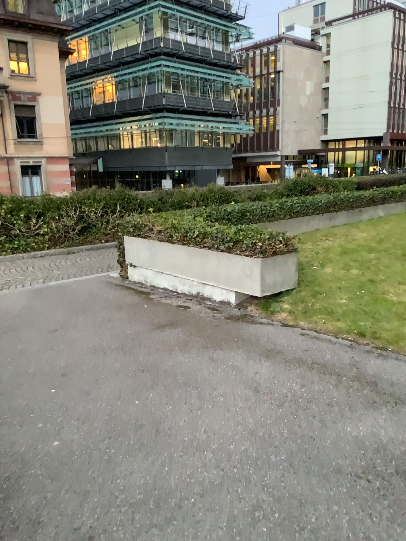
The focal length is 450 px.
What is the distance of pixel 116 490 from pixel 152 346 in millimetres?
1829

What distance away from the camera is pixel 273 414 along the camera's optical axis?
2.70 meters

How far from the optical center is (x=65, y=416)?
9.20 ft

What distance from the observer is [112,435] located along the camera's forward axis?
2562mm

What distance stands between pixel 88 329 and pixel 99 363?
2.96 feet

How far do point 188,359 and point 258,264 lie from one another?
1.71m

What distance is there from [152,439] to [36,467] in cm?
61

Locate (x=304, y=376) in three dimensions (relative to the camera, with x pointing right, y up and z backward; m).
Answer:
(0.73, -0.79, -3.18)

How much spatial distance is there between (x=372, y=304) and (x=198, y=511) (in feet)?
10.2

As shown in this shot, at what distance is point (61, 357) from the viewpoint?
378 centimetres

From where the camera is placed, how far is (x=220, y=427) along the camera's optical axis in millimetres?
2598

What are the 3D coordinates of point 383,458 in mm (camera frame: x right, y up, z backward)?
(909, -978, -2260)

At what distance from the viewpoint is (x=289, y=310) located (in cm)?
463

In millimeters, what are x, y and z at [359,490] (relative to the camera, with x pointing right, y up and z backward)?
(716, -1028, -2043)

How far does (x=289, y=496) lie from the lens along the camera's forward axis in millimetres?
2021

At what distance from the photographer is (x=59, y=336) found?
4.31 m

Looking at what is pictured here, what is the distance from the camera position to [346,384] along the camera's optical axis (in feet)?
9.92

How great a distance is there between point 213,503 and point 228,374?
1.31 metres
